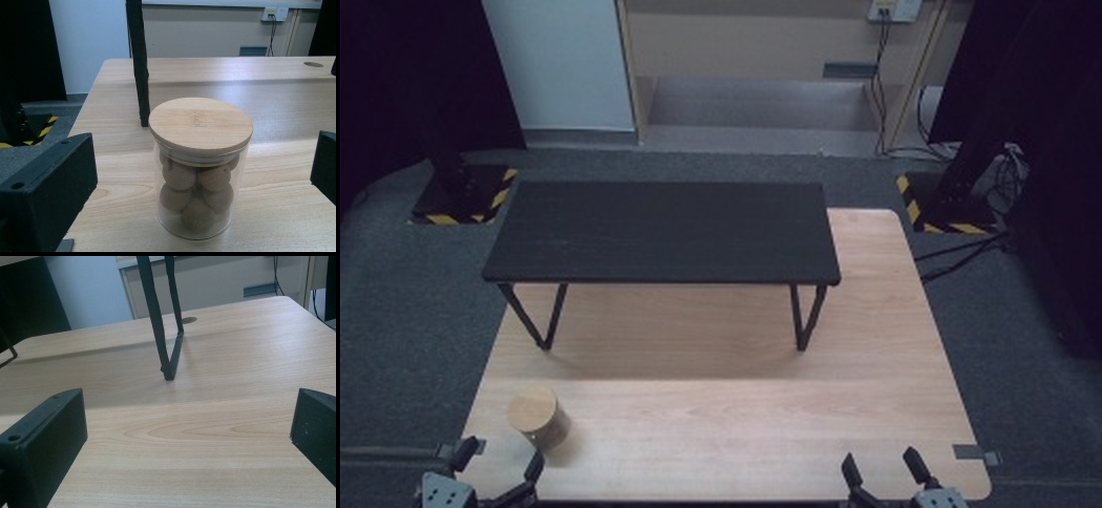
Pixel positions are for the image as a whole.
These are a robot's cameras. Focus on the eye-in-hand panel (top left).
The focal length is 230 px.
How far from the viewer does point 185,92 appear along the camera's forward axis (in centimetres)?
40.3

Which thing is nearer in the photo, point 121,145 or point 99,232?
point 99,232

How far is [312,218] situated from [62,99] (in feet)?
5.543

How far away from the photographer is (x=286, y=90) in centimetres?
41.6

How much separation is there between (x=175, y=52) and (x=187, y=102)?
1595mm

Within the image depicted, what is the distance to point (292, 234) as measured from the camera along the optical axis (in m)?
0.172

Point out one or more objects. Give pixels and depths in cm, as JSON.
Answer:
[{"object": "jar", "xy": [200, 167], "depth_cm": 14.3}]

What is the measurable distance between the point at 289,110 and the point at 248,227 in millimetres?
234

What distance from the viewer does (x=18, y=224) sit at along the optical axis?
5.9cm

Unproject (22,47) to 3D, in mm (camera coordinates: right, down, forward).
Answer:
(-870, -470, 1405)

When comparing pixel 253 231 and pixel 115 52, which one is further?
pixel 115 52

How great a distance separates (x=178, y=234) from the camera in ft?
0.580

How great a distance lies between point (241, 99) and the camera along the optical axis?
0.381 m

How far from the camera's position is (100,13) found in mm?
1522

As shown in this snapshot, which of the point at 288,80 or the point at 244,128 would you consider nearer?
the point at 244,128

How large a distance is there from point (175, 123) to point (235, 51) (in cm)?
173.9

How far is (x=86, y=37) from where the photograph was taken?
5.203 ft

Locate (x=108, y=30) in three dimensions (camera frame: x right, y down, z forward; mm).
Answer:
(-403, -657, 1575)
